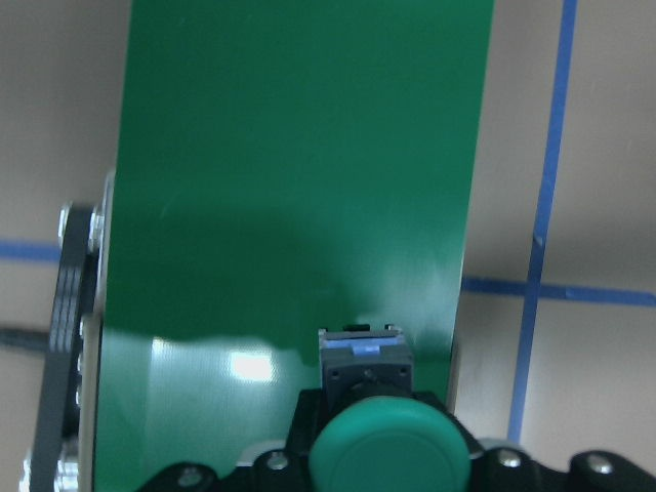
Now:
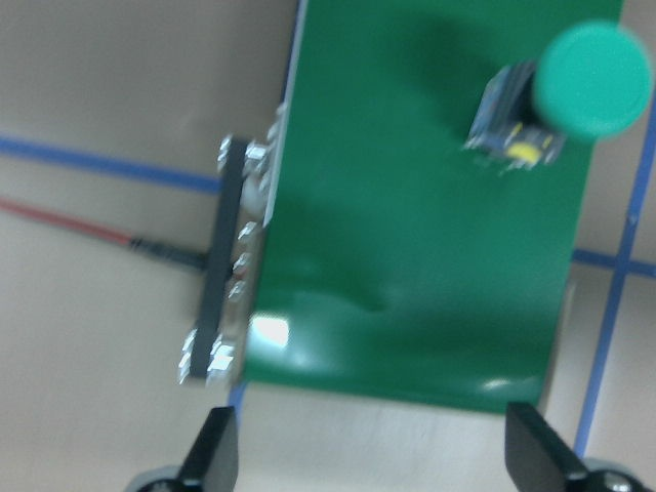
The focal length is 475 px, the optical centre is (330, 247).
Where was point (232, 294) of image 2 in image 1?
[77, 398]
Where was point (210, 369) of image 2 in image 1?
[56, 489]
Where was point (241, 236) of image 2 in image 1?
[83, 329]
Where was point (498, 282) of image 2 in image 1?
hidden
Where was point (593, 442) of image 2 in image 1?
hidden
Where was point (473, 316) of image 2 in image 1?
hidden
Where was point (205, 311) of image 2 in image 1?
[44, 423]
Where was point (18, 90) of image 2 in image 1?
out of view
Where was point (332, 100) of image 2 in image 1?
[164, 170]
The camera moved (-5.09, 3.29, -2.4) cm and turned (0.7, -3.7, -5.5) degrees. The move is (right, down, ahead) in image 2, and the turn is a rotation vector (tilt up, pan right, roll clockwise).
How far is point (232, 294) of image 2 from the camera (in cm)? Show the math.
Same point in image 1: (77, 398)
Lens distortion: small
Corrected for the turn = (77, 398) rotated by (-0.7, 3.7, 5.5) degrees = (101, 377)
Parallax in x = 101 - 232 = -131 px
Pixels from centre = 101 - 330 = -229 px
Depth = (focal length * move right - pixels from centre * move ahead) / parallax = (475 * (-5.09) - (-229) * (-2.4)) / (-131) = (-2417.75 - 549.6) / (-131) = -2967.35 / (-131) = 22.7 cm
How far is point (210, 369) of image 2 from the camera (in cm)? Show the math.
Same point in image 1: (56, 489)
Lens distortion: small
Corrected for the turn = (56, 489) rotated by (-0.7, 3.7, 5.5) degrees = (73, 462)
Parallax in x = 73 - 210 = -137 px
Pixels from centre = 73 - 330 = -257 px
Depth = (focal length * move right - pixels from centre * move ahead) / parallax = (475 * (-5.09) - (-257) * (-2.4)) / (-137) = (-2417.75 - 616.8) / (-137) = -3034.55 / (-137) = 22.2 cm
